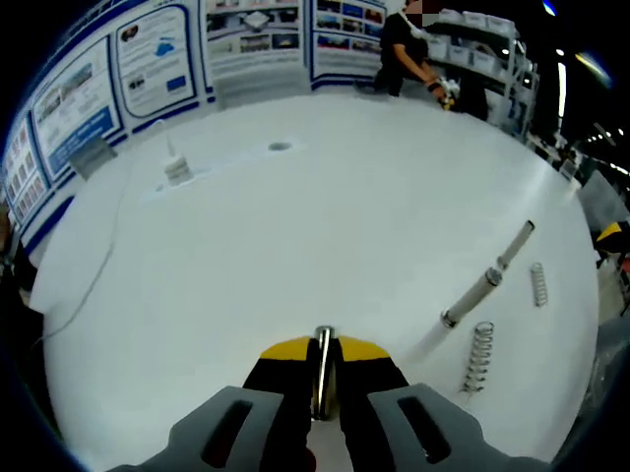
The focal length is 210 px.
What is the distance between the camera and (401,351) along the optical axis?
11.4 centimetres

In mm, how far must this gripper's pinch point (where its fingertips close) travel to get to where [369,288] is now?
53

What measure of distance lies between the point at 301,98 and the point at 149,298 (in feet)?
2.82

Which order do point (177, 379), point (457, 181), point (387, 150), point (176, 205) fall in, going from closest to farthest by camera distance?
1. point (177, 379)
2. point (176, 205)
3. point (457, 181)
4. point (387, 150)

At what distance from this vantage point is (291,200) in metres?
0.22

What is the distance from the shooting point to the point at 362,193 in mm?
230

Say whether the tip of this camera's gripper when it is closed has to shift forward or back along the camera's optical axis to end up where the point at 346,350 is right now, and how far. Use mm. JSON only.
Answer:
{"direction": "back", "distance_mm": 26}

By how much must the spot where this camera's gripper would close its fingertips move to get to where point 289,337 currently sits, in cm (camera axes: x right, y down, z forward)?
(-2.2, 0.4, 0.8)

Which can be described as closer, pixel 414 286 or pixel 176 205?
pixel 414 286

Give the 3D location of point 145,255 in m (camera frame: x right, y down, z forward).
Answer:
(-0.186, 0.016, 0.167)

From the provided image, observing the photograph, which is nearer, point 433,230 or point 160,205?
point 433,230

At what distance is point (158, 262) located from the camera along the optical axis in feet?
0.53

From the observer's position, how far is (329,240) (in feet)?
0.59

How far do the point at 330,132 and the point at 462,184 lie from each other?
0.27 meters

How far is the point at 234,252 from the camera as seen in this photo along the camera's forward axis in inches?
6.76

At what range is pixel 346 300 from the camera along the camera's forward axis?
14.2 cm

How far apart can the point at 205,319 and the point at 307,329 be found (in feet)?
0.25

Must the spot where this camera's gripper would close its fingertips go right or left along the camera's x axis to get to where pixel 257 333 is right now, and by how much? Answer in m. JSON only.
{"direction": "left", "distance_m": 0.044}

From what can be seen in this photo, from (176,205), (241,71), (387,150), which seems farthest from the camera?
(241,71)

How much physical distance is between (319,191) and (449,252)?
6.01 inches

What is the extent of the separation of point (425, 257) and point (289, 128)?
0.38 metres

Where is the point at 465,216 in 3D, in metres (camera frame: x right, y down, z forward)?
(0.177, -0.029, 0.206)

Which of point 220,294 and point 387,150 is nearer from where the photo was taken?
point 220,294

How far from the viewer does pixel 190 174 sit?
26.4 cm

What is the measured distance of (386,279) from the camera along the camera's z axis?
0.15 metres

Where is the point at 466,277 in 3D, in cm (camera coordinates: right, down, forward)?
(13.1, 3.3, 15.0)

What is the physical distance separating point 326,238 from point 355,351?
11.0 cm
